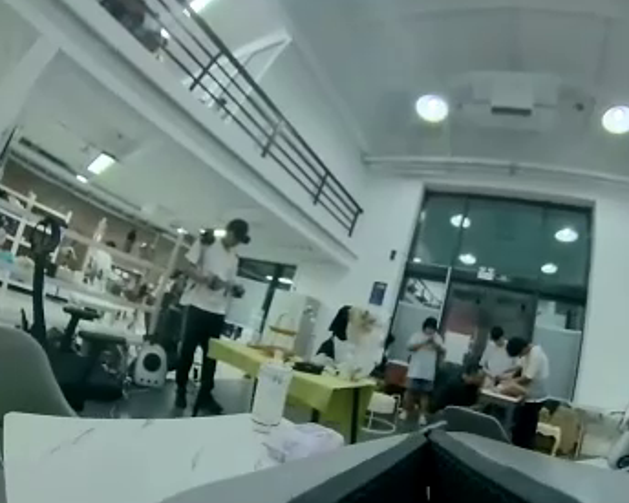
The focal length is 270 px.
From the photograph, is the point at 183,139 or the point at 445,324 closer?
the point at 183,139

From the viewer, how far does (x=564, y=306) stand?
360.7 centimetres

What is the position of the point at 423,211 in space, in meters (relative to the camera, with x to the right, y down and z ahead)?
(2.412, -0.983, 6.027)

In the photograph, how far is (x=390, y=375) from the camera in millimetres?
4418

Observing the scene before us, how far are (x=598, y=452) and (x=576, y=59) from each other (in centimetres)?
643.1

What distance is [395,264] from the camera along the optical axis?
5.528 m

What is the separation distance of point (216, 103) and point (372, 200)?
3882 millimetres

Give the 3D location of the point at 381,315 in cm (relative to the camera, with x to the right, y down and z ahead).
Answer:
(126.6, 125.4, 524.7)

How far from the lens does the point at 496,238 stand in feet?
15.918

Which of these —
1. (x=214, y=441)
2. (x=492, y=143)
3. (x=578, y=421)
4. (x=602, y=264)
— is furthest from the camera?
(x=492, y=143)

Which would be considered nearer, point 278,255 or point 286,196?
point 286,196

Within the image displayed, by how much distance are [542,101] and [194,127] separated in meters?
5.132

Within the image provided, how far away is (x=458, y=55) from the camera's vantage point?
379.1cm

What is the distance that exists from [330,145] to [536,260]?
471.1cm

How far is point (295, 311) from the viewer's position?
19.659 ft

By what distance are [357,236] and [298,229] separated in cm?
189.0

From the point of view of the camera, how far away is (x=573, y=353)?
3.206 metres

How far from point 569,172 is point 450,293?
346.0 cm

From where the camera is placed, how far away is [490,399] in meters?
2.419

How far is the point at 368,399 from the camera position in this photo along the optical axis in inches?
82.08

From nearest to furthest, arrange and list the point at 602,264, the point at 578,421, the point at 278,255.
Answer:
the point at 578,421 → the point at 602,264 → the point at 278,255

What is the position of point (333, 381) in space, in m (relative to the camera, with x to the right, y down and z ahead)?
(0.087, 0.838, 1.706)

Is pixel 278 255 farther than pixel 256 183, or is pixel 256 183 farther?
pixel 278 255
